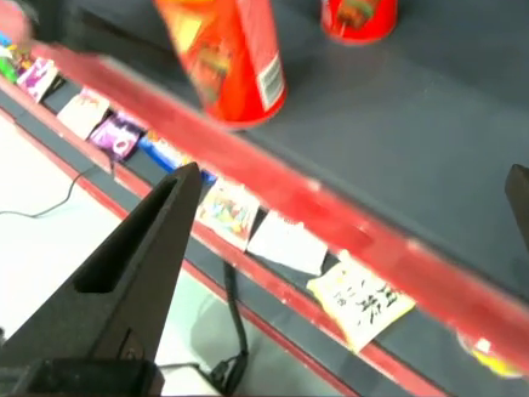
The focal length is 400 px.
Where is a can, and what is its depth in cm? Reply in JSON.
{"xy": [214, 4], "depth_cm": 21.1}
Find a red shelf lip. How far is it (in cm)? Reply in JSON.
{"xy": [388, 366], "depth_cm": 59.7}
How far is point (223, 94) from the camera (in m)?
0.265
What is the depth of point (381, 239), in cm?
25.7
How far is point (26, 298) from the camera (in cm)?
121.3
